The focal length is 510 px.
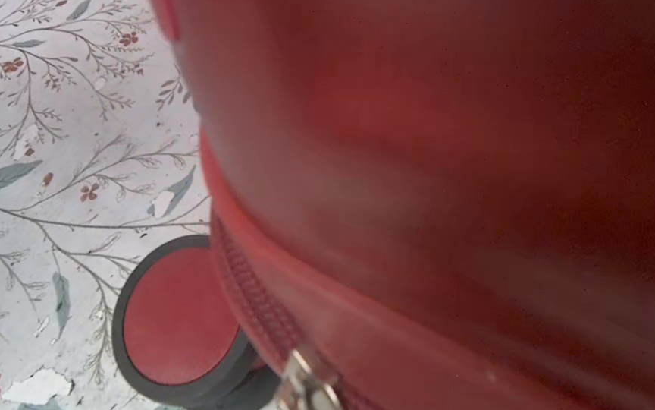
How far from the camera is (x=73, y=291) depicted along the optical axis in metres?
0.241

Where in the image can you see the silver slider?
[314,405]

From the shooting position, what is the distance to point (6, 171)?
0.295m

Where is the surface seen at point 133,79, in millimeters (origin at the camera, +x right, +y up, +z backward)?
(-129, 78, -327)

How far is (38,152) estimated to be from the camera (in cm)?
30.0

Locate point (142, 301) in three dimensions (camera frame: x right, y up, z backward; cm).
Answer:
(-6.8, -3.2, -17.9)

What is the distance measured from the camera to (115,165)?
0.285 metres

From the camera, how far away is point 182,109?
11.93 inches

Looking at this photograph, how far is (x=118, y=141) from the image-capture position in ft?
0.970

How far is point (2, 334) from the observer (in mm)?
232

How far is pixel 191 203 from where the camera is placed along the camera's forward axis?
0.261 metres
